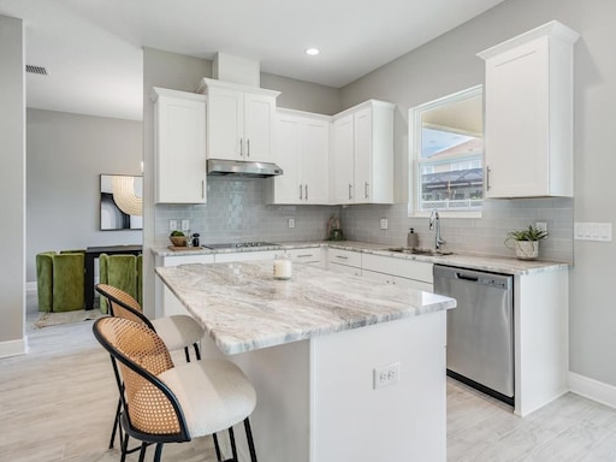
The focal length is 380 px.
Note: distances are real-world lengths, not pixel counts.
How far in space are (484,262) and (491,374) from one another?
76 centimetres

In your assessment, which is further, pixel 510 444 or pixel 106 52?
pixel 106 52

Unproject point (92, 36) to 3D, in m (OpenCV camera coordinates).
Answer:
(-2.16, -1.95, 3.83)

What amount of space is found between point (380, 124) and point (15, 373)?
410cm

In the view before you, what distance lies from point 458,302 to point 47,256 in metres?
5.05

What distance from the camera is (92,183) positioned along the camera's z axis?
6.97 m

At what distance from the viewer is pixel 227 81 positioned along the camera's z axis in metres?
4.17

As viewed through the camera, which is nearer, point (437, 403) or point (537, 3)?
point (437, 403)

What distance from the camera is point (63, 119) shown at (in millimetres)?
6728

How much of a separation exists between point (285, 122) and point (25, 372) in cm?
343

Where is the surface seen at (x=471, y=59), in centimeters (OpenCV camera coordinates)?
(148, -156, 335)

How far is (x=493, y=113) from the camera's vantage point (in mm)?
2801

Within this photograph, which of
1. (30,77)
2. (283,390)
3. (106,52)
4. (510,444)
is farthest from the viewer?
(30,77)

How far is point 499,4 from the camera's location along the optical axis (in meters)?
3.06

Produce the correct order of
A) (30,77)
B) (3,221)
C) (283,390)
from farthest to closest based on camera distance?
(30,77), (3,221), (283,390)

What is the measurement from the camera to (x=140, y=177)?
7.36 meters

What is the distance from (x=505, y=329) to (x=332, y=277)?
127 centimetres

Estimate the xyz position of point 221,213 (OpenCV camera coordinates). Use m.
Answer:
(-1.00, -0.21, 4.45)

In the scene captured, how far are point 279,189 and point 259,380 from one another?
3.09 m

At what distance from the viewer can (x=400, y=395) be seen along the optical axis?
143 centimetres

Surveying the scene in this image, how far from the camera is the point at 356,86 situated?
16.2 ft

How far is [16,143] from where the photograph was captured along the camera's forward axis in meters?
3.58
